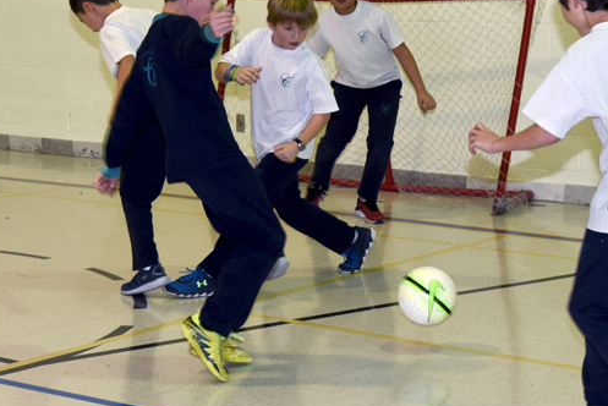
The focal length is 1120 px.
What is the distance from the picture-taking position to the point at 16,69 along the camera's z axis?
1201cm

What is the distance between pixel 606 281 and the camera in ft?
12.2

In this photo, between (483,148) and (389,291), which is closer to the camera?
(483,148)

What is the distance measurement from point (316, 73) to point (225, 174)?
4.53 feet

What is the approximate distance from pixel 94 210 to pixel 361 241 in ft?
9.29

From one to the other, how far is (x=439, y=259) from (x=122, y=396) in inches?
114

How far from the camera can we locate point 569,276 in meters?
6.44

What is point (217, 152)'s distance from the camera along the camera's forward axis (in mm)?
4666

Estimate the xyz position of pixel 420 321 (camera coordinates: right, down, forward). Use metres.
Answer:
(0.50, 0.51, 4.79)

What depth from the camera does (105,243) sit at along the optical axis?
7.41 m

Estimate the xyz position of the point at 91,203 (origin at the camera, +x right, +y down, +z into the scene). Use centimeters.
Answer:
(-167, 0, 890)

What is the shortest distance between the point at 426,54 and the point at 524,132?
591 centimetres

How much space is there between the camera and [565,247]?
286 inches

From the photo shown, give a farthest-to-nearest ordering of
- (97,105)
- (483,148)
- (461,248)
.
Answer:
1. (97,105)
2. (461,248)
3. (483,148)

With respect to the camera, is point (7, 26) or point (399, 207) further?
point (7, 26)

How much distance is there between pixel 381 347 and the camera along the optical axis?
5.13 metres

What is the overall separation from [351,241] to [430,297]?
1.74m

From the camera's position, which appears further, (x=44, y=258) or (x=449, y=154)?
(x=449, y=154)

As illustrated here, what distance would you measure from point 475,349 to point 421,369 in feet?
1.33

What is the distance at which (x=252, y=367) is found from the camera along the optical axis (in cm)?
488

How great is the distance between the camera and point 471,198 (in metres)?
9.24

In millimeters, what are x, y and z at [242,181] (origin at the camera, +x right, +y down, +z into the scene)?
(-254, -90, 4686)

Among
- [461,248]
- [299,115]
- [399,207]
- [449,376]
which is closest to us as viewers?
[449,376]
